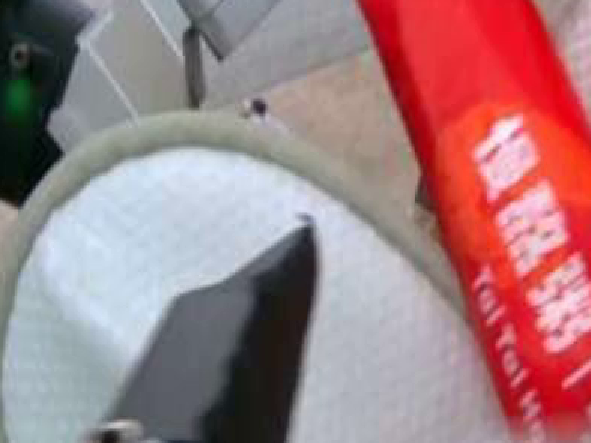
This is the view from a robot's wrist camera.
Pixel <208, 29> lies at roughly 7.6 inches from the camera.
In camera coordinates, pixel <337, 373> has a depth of 6.1 inches.
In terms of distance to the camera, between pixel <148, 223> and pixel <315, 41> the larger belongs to pixel <315, 41>.
